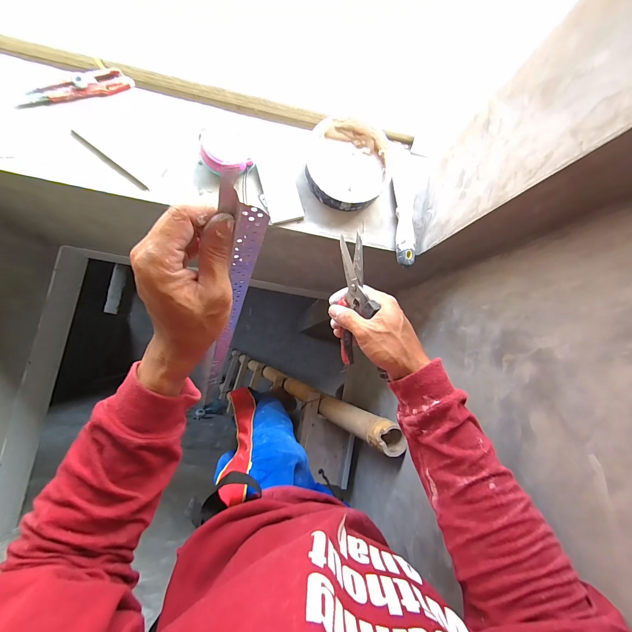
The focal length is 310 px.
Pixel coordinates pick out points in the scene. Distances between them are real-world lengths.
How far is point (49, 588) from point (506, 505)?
0.347 metres

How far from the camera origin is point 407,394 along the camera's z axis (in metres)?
0.333

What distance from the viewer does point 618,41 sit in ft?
0.840

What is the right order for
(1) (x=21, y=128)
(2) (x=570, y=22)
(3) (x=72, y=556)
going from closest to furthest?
(3) (x=72, y=556), (2) (x=570, y=22), (1) (x=21, y=128)

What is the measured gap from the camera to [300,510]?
37.1 centimetres

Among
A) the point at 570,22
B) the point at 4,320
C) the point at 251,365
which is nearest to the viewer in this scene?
the point at 570,22

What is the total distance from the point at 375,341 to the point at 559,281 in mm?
233

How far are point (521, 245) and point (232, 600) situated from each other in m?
0.504

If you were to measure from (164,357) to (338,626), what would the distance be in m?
0.227

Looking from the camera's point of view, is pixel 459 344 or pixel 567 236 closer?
pixel 567 236

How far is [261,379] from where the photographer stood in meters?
1.795

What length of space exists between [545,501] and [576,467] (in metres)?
0.054

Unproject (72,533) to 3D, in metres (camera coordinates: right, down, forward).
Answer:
(-0.188, 0.168, 0.242)

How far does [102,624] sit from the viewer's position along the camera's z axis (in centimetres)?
19.5

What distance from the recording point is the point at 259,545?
1.069 ft

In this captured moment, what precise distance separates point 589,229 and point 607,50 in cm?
15.6

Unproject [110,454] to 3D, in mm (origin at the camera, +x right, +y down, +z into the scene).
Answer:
(-165, 112, 252)

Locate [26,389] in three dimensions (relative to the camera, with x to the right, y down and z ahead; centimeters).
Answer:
(-91.1, 23.1, 98.2)

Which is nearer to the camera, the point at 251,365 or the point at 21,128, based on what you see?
the point at 21,128

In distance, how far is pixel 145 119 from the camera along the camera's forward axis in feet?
1.712

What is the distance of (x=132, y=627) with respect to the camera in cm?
20.0

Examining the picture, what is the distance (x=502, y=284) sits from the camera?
0.459m

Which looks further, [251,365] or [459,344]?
[251,365]
